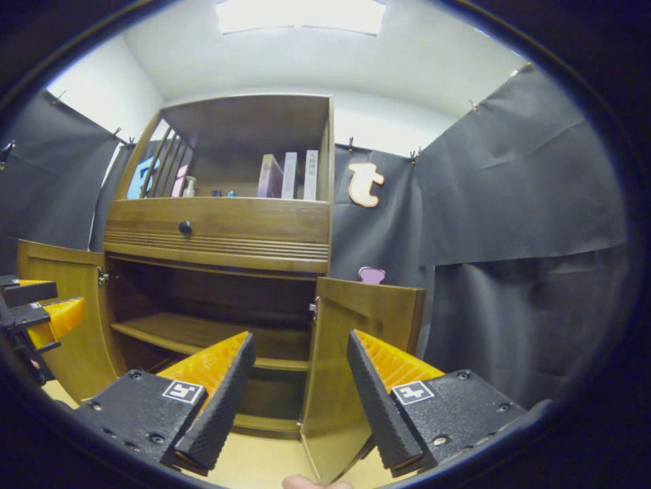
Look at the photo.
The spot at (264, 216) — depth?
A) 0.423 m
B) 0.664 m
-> A
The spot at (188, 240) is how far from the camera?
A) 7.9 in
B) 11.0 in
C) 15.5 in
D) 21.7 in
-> C
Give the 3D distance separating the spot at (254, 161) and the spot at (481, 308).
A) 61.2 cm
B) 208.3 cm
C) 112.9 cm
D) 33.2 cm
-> C
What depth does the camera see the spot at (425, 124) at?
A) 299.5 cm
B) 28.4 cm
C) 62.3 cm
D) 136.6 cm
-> D
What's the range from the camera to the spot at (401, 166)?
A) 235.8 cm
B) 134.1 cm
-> B
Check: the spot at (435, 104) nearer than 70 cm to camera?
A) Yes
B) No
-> B
